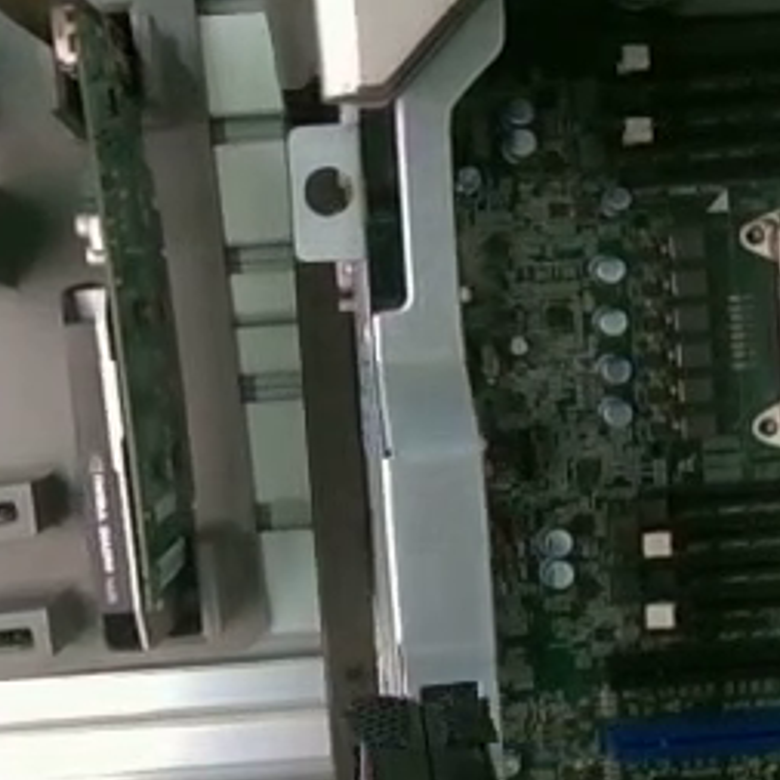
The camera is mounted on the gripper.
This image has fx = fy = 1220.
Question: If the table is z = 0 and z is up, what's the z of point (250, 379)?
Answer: 0.0 inches.

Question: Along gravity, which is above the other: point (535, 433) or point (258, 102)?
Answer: Point (535, 433).

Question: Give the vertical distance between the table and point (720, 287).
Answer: 0.7 inches.

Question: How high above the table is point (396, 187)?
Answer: 6.0 inches.

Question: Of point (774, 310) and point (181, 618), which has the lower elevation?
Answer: Point (774, 310).

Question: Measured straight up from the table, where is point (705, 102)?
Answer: 0.9 inches.

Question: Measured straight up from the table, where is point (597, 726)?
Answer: 0.7 inches.

